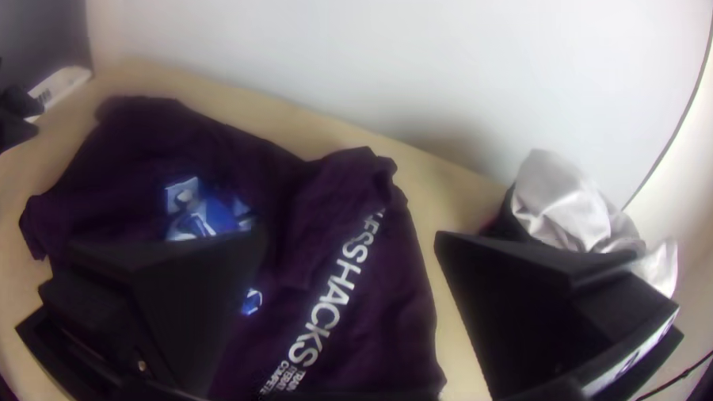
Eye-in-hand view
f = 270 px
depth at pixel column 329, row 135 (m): 0.453
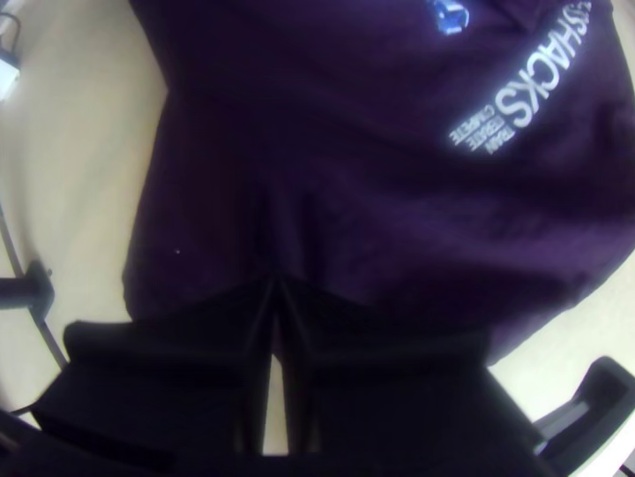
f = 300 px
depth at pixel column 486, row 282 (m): 0.148
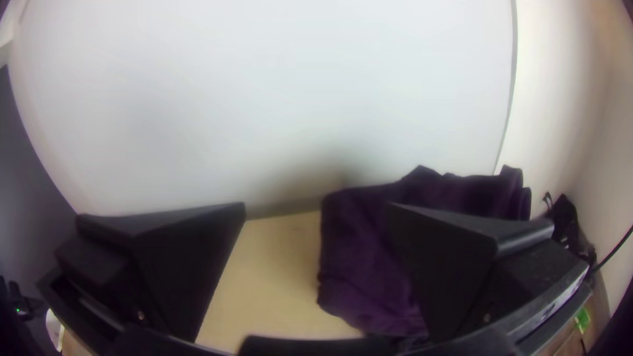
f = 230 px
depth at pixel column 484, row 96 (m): 0.449
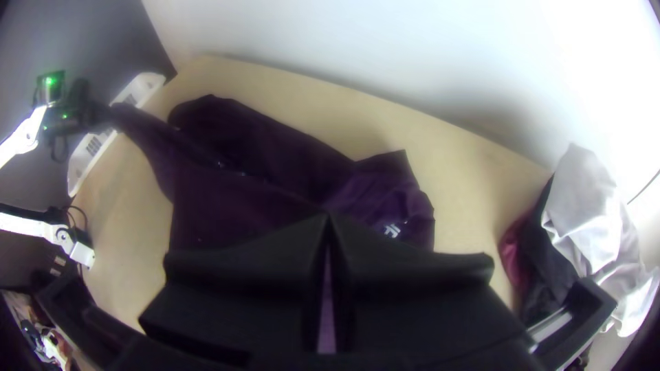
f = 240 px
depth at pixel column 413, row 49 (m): 0.449
